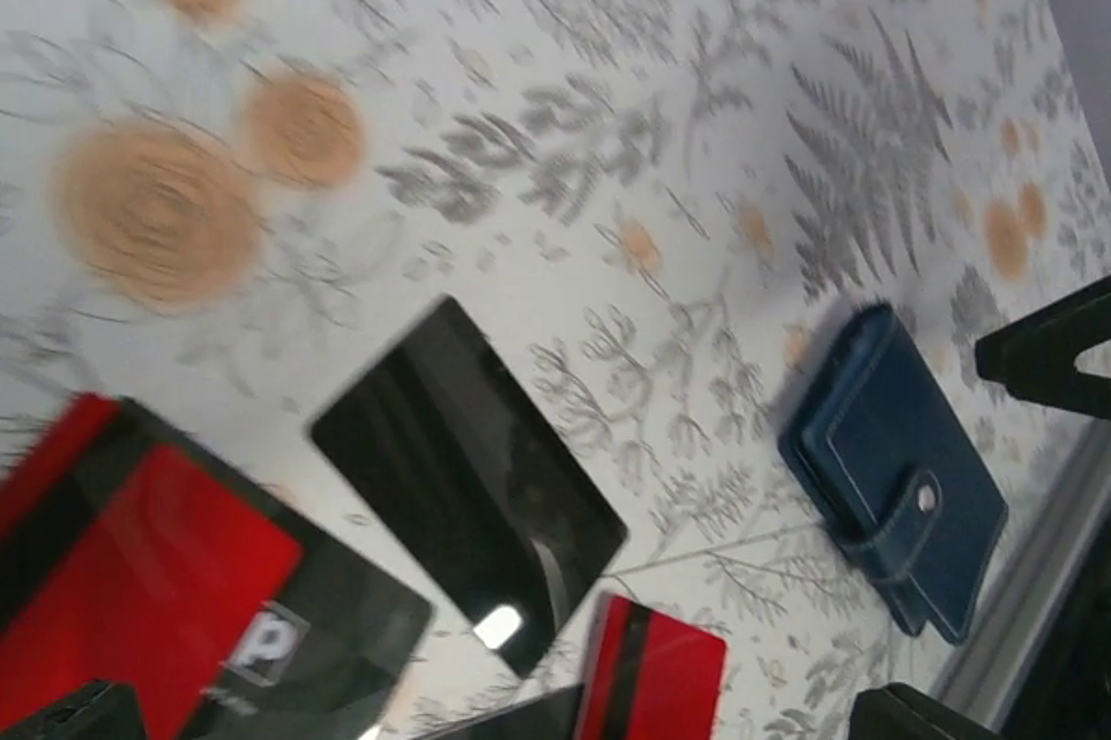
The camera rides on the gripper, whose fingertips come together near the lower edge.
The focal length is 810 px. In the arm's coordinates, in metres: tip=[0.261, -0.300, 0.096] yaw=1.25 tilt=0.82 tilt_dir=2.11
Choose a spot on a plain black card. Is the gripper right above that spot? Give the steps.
Plain black card: at (438, 438)
Going straight down, the gripper lands at: (258, 656)
Offset right in the image ≈ 0.043 m
Offset up in the image ≈ 0.049 m
Image right, in the arm's axes = (cos(yaw), sin(yaw)) = (cos(1.25), sin(1.25)) = (0.315, 0.949)
Image up, in the arm's axes = (-sin(yaw), cos(yaw)) = (-0.949, 0.315)
Move = offset right × image right + offset up × image up = 0.043 × (0.315, 0.949) + 0.049 × (-0.949, 0.315) = (-0.033, 0.056) m
New position = tip + move = (0.261, -0.300) + (-0.033, 0.056) = (0.228, -0.244) m
Length of the move = √((-0.033)² + 0.056²) = 0.065 m
Lined up (within 0.02 m)? 0.065 ≥ 0.02, so no
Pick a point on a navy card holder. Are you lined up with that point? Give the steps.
Navy card holder: at (878, 452)
Going straight down, the gripper lands at: (258, 656)
Offset right in the image ≈ 0.204 m
Offset up in the image ≈ 0.054 m
Image right, in the arm's axes = (cos(yaw), sin(yaw)) = (cos(1.25), sin(1.25)) = (0.315, 0.949)
Image up, in the arm's axes = (-sin(yaw), cos(yaw)) = (-0.949, 0.315)
Move = offset right × image right + offset up × image up = 0.204 × (0.315, 0.949) + 0.054 × (-0.949, 0.315) = (0.013, 0.211) m
New position = tip + move = (0.261, -0.300) + (0.013, 0.211) = (0.274, -0.089) m
Length of the move = √(0.013² + 0.211²) = 0.211 m
Lined up (within 0.02 m)? 0.211 ≥ 0.02, so no
